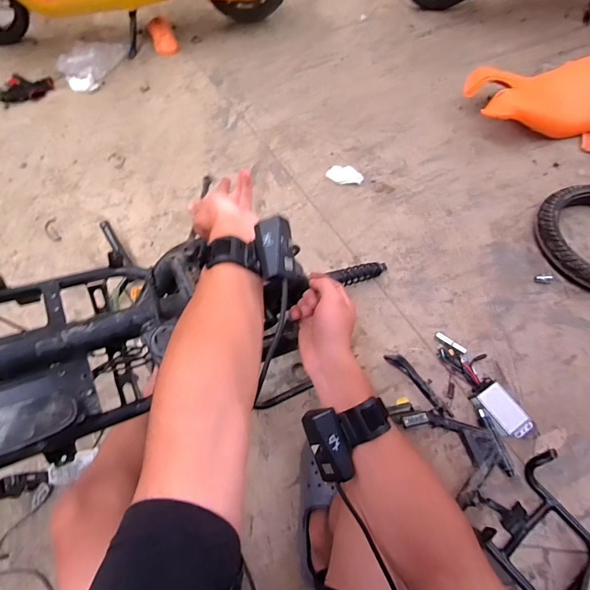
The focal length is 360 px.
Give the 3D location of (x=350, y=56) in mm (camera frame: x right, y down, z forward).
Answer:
(224, -986, 1491)

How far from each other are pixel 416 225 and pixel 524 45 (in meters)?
1.02

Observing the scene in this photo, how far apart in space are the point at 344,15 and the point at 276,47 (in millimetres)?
360

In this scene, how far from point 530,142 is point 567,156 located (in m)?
0.12

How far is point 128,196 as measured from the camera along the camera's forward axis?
1.15 meters

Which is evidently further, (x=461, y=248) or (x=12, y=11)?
(x=12, y=11)

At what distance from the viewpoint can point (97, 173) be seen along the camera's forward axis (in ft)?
3.89

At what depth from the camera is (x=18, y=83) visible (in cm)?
135.6

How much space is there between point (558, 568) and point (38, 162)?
1.78 meters

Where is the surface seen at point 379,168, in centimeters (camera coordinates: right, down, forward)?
(27.6, -42.1, 122.2)

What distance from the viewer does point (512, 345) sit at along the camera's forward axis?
0.97m

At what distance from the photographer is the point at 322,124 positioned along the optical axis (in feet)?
4.31

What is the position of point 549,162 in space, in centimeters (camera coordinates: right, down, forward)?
(82.7, -43.6, 125.4)

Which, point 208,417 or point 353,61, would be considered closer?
point 208,417

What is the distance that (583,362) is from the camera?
0.97 metres

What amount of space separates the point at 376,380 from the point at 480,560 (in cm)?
56.7

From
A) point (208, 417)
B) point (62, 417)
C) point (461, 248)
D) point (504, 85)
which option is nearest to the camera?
point (208, 417)

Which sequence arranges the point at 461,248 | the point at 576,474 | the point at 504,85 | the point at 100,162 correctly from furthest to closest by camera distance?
the point at 504,85, the point at 100,162, the point at 461,248, the point at 576,474

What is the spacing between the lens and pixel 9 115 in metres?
1.29

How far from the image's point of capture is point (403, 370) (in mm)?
907

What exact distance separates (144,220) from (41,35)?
120.3cm

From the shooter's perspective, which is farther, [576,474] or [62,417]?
[576,474]

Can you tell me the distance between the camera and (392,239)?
109.0cm
